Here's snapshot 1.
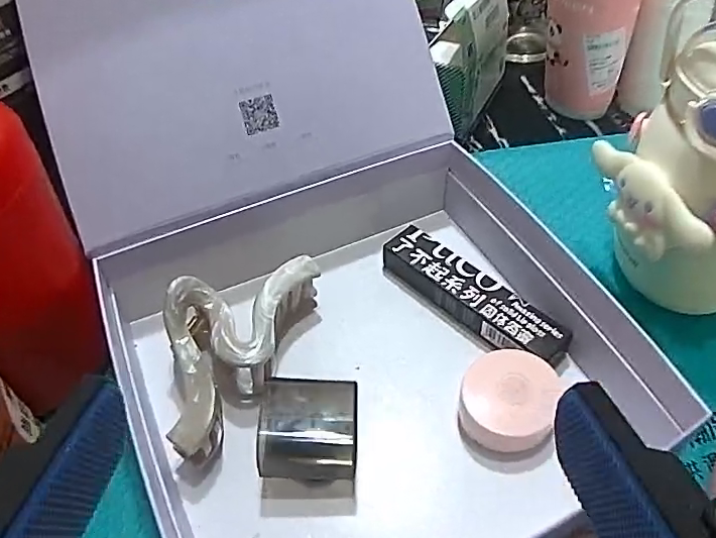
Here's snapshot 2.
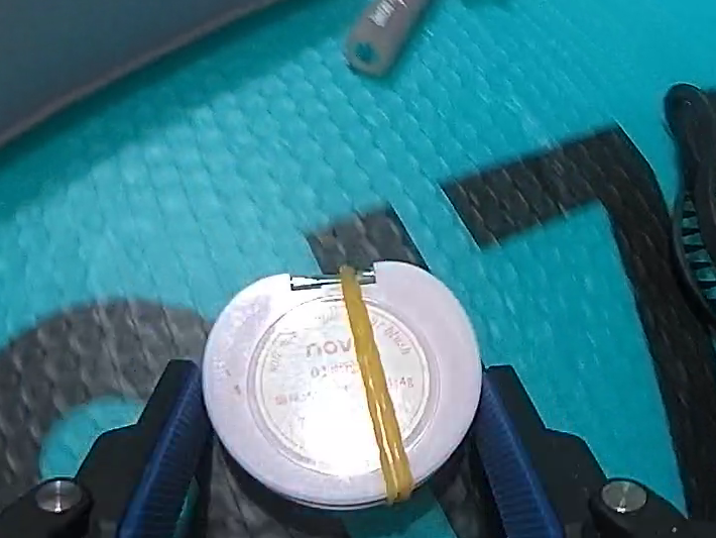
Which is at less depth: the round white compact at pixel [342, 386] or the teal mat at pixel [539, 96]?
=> round white compact
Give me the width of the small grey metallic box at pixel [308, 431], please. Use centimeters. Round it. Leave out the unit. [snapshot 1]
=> 4
